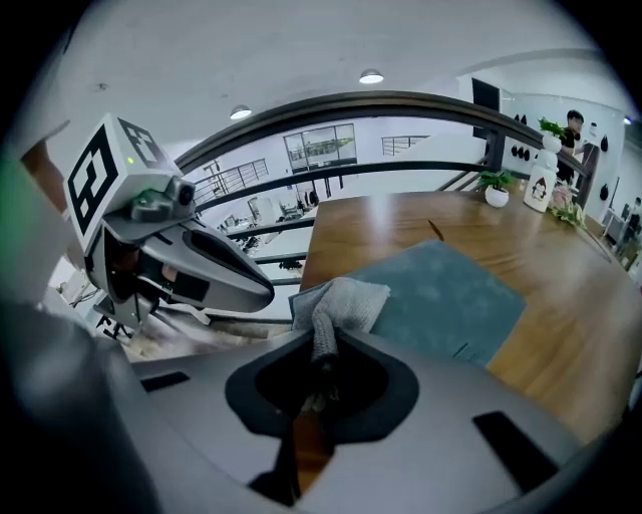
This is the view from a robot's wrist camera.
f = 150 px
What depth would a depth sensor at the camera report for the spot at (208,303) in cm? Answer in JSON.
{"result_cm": 9.3}

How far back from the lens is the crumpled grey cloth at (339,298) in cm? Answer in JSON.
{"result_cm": 12.2}

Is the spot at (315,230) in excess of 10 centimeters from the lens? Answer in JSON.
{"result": true}

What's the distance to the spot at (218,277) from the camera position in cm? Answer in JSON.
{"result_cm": 9.2}

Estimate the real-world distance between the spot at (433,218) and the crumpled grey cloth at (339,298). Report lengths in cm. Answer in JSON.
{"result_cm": 25.0}

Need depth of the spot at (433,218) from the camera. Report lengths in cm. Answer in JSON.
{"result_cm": 24.4}

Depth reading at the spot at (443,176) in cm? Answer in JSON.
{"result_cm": 167.8}

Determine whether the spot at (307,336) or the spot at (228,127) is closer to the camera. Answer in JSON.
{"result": "spot at (307,336)"}

